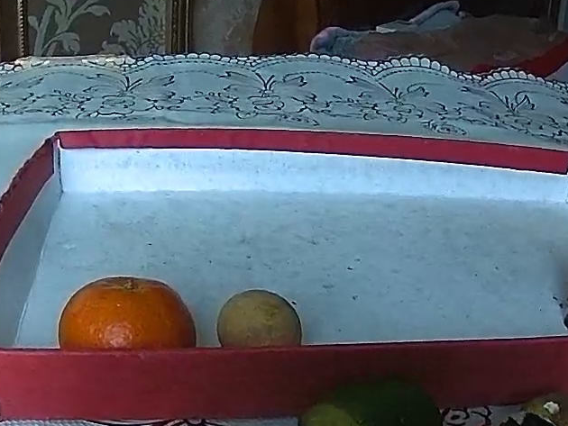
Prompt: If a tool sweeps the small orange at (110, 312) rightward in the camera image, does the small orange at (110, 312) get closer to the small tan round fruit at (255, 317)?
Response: yes

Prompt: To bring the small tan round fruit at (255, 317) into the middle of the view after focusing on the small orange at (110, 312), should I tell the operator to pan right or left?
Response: right

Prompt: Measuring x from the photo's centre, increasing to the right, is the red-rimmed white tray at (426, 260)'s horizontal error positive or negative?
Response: positive

